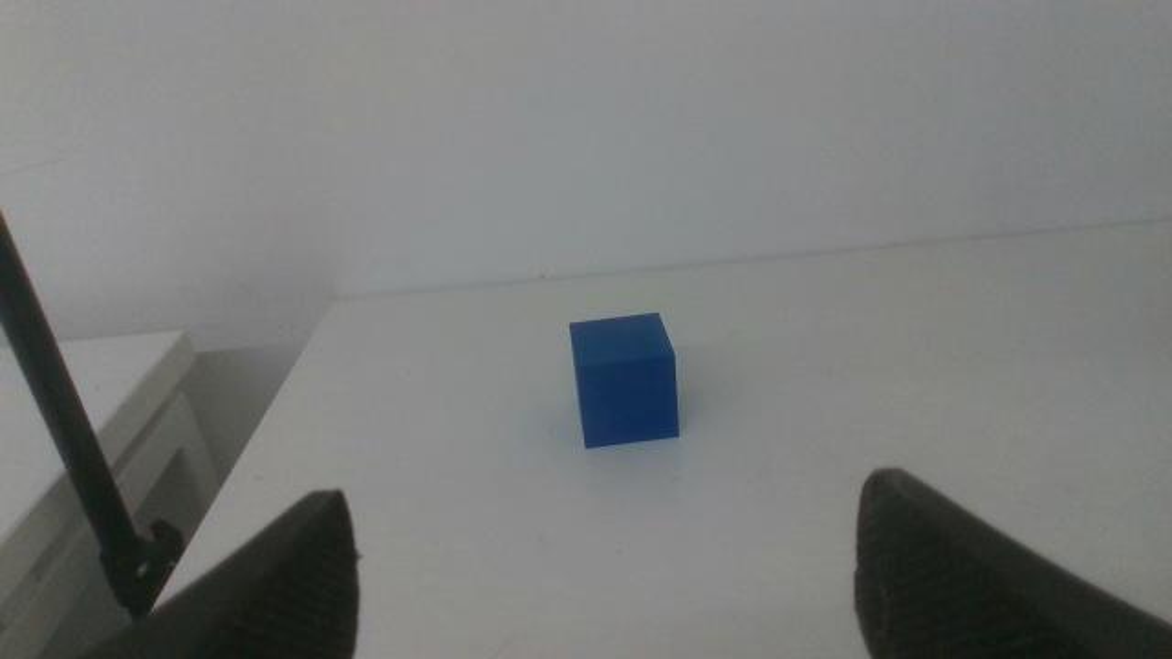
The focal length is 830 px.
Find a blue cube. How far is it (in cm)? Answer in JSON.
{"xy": [625, 379], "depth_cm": 41.8}
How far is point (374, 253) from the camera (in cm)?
63.0
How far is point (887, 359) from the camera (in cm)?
49.4
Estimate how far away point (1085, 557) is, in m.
0.339
